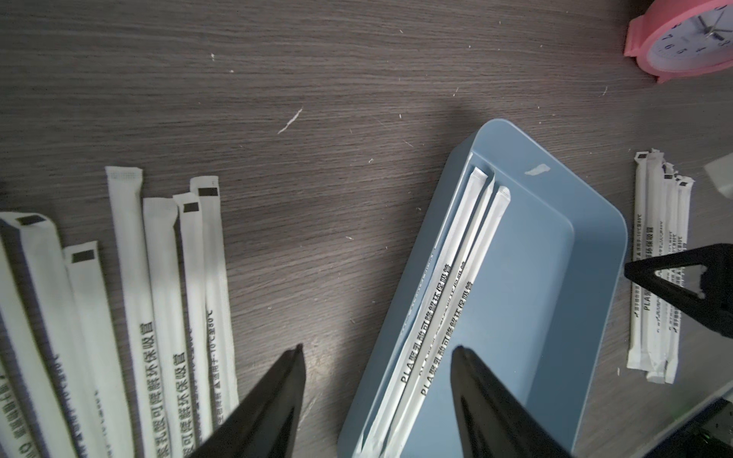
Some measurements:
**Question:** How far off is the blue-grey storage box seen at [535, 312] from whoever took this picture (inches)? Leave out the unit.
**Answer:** 9.6

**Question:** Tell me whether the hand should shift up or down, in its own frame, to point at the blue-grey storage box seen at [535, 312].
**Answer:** down

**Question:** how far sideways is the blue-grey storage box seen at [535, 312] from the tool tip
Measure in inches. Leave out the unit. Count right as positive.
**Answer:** +6.2

